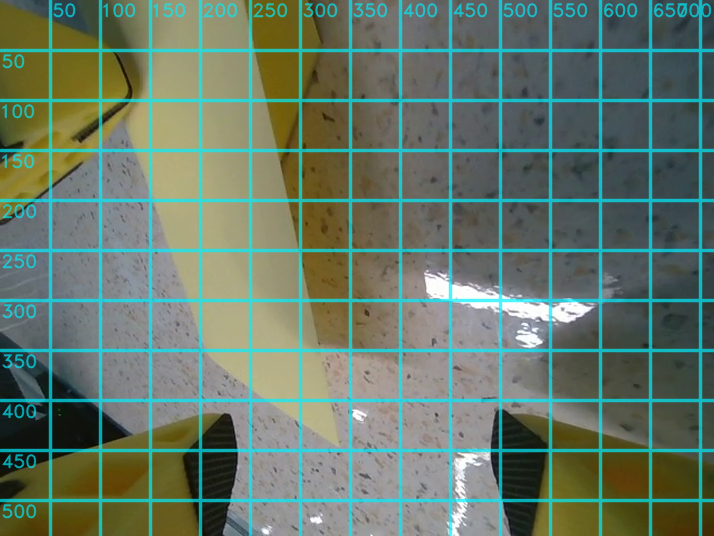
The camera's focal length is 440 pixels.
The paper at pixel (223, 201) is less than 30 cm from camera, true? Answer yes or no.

yes

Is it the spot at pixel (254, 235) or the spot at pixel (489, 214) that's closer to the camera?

the spot at pixel (489, 214)

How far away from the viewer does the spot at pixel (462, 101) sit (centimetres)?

8.8 cm

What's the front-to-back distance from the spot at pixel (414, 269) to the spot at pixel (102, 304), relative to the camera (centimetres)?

16.1 cm

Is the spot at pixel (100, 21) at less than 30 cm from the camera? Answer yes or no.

yes

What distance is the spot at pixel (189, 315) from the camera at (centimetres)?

20.2 cm

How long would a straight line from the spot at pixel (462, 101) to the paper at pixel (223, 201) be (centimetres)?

6.9 cm

